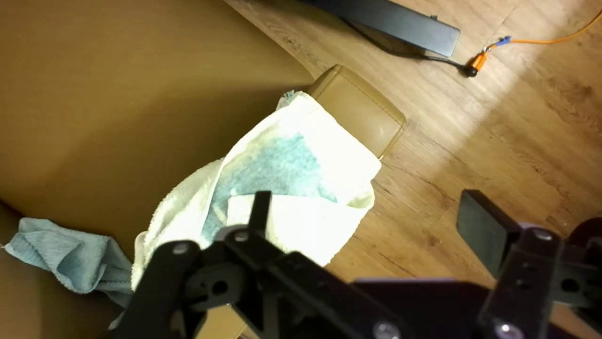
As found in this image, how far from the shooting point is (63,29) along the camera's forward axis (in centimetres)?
53.7

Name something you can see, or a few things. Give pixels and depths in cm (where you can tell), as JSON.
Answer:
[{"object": "towel", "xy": [277, 165], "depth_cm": 33.4}, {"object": "orange cable", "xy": [540, 41]}]

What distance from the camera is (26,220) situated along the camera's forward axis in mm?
596

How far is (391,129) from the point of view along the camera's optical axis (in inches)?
14.23

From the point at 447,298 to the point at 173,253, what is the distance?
3.05 inches

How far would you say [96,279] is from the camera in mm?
550

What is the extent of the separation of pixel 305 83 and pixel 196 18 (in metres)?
0.201

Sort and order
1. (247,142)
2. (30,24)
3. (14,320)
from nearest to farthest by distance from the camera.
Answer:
(247,142) → (14,320) → (30,24)

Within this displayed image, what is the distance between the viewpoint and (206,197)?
0.329 m

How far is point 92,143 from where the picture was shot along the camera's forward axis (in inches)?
22.14

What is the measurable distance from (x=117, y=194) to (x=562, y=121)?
1.218 m

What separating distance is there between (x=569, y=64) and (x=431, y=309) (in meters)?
1.264

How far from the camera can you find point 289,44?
100.8 cm

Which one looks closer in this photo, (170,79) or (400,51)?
(170,79)

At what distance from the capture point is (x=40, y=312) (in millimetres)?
486

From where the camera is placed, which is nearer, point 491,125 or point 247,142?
point 247,142

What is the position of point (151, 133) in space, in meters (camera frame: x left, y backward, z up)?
(0.246, -0.562, 0.061)

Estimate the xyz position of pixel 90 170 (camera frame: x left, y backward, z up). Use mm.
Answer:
(351, -569, 0)
